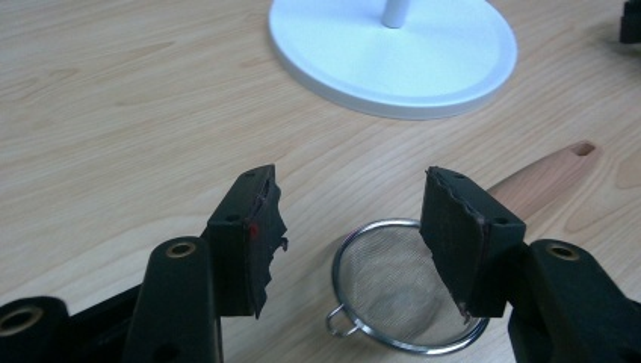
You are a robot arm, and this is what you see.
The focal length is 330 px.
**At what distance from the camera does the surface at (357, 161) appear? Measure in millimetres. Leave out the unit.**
212

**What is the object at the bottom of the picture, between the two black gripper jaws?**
A mesh strainer

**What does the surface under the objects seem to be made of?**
Light wood or wood-look laminate

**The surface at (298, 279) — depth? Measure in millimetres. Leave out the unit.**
168

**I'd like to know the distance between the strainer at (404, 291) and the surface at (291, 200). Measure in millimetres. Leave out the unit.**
79

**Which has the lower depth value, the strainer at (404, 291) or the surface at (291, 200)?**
strainer at (404, 291)

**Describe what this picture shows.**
Two black gripper jaws are held open over a metal mesh strainer with a brownish handle on a light wood-grain surface, with a round white base and post behind it.

